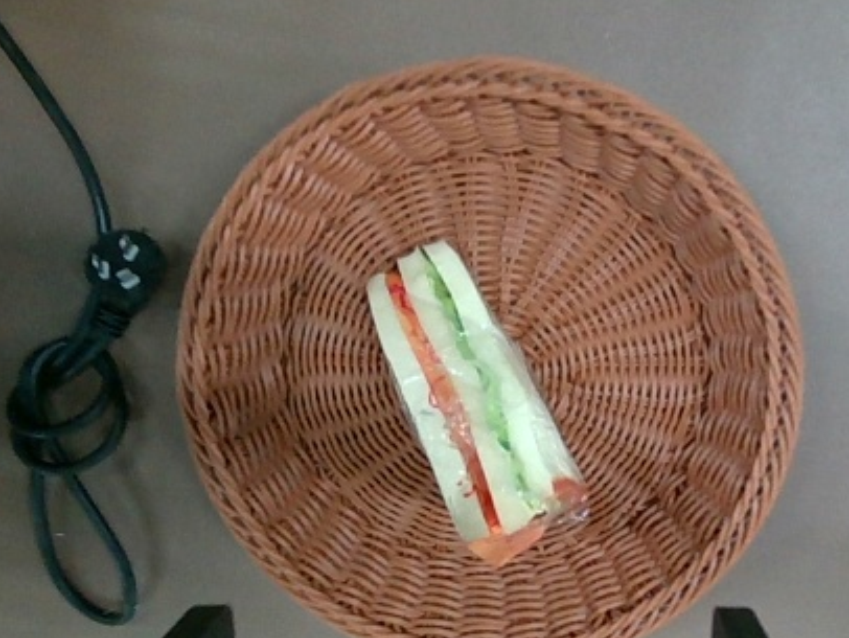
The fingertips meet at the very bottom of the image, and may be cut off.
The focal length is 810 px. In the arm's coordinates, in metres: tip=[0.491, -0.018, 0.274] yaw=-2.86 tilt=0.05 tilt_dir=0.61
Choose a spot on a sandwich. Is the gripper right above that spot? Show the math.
Sandwich: pixel (475, 400)
Spot straight below the gripper: (527, 412)
Gap right in the picture: about -0.022 m
Gap up in the picture: about 0.004 m
Picture right, in the arm's axes = (cos(yaw), sin(yaw)) = (cos(-2.86), sin(-2.86)) = (-0.961, -0.278)
Picture up, in the arm's axes = (-sin(yaw), cos(yaw)) = (0.278, -0.961)
Move = gap right * picture right + gap up * picture up = -0.022 * (-0.961, -0.278) + 0.004 * (0.278, -0.961) = (0.022, 0.002) m
Target = tip + move = (0.491, -0.018) + (0.022, 0.002) = (0.513, -0.016) m
Distance to move = sqrt(0.022^2 + 0.002^2) = 0.022 m
Lined up (within 0.02 m)? 0.022 >= 0.02, so no
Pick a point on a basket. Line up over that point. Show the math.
Basket: pixel (682, 266)
Spot straight below the gripper: (527, 412)
Gap right in the picture: about 0.074 m
Gap up in the picture: about 0.053 m
Picture right, in the arm's axes = (cos(yaw), sin(yaw)) = (cos(-2.86), sin(-2.86)) = (-0.961, -0.278)
Picture up, in the arm's axes = (-sin(yaw), cos(yaw)) = (0.278, -0.961)
Move = gap right * picture right + gap up * picture up = 0.074 * (-0.961, -0.278) + 0.053 * (0.278, -0.961) = (-0.056, -0.072) m
Target = tip + move = (0.491, -0.018) + (-0.056, -0.072) = (0.435, -0.090) m
Distance to move = sqrt((-0.056)^2 + (-0.072)^2) = 0.091 m
Lined up before the move (within 0.02 m)? 0.091 >= 0.02, so no
